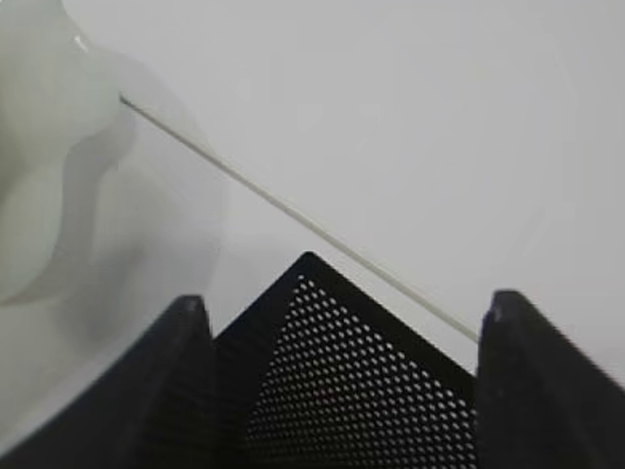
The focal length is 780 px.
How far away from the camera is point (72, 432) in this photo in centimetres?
8.4

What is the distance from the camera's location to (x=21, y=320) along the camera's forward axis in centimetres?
28.2

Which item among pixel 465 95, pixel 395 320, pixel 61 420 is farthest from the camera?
pixel 465 95

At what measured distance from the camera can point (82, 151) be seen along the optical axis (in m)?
0.330

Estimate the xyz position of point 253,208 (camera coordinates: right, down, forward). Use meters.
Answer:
(-0.025, -0.011, 0.328)

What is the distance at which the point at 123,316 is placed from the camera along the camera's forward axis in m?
0.289

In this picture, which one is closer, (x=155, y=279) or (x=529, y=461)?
(x=529, y=461)

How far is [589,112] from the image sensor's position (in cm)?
40.3

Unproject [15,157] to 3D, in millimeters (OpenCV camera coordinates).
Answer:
(-111, -29, 298)

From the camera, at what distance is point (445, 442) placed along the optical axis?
183 mm

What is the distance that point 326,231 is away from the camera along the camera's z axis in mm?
327

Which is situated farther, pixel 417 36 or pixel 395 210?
pixel 417 36

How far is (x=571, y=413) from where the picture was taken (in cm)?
8.5

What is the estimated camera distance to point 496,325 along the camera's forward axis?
4.24 inches

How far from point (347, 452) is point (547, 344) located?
121mm

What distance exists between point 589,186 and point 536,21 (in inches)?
4.98

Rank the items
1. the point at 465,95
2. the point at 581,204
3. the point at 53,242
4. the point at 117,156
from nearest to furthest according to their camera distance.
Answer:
the point at 53,242
the point at 117,156
the point at 581,204
the point at 465,95

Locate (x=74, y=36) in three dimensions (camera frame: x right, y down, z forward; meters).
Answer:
(-0.089, -0.074, 0.292)

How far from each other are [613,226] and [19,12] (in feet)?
0.883

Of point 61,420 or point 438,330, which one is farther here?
point 438,330

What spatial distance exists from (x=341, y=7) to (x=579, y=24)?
0.146 m

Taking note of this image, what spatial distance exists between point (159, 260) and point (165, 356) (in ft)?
0.691
